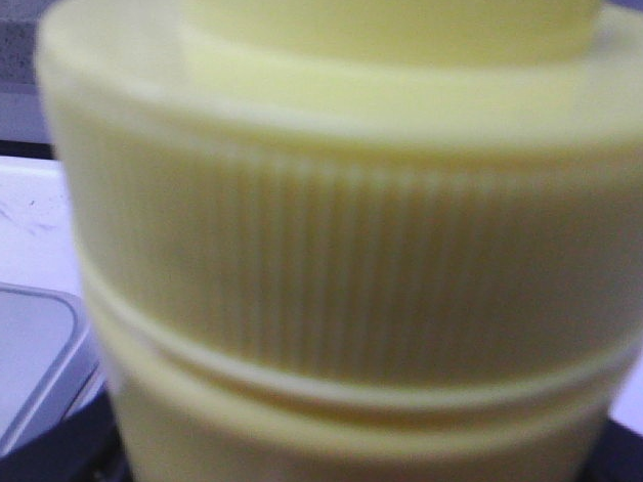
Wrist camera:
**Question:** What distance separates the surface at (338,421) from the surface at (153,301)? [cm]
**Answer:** 5.0

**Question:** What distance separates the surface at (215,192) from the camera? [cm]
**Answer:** 10.5

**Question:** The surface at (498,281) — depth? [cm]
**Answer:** 9.8

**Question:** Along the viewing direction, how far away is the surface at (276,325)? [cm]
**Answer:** 9.6

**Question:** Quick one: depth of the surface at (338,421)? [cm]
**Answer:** 9.0

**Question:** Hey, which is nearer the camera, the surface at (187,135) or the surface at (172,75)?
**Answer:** surface at (187,135)

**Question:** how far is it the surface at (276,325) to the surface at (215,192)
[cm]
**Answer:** 3.1

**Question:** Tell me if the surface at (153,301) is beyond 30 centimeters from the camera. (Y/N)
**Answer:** N.

